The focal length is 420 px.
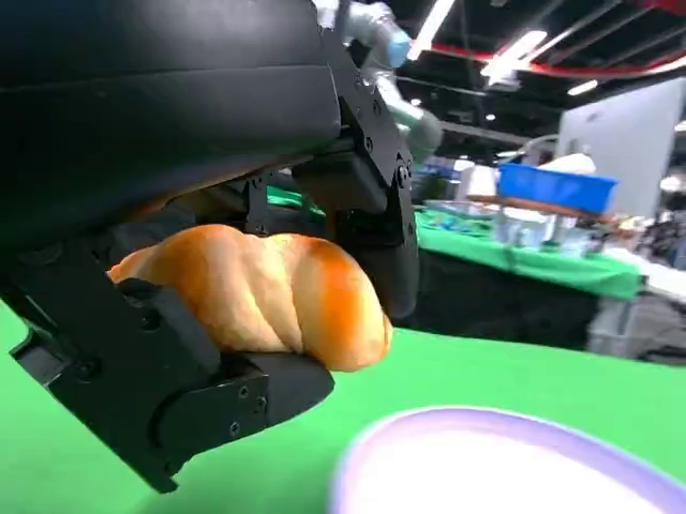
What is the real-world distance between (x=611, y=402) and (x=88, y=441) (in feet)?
1.39

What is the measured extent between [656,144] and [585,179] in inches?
16.00

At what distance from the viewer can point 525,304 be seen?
0.82m

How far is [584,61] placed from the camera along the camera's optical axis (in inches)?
205.10

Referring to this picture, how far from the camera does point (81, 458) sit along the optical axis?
0.21m

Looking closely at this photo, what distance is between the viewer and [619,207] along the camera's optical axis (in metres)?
1.17

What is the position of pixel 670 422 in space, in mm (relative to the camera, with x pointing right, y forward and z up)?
(283, 367, -145)

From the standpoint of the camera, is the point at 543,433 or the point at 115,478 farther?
the point at 543,433

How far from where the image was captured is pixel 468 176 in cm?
198.1

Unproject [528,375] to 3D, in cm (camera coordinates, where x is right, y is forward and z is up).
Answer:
(18.3, 42.6, -11.9)

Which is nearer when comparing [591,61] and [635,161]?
[635,161]

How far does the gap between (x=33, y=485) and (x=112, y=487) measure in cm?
3.3

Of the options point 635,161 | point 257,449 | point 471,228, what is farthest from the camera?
point 635,161

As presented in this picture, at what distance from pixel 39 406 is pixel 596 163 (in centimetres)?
144.6

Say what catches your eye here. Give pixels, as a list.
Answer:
- bread [258, 292]

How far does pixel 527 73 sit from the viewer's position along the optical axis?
5.32 metres

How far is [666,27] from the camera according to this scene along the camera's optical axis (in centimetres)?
423.9

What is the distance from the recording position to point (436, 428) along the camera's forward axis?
26.9cm
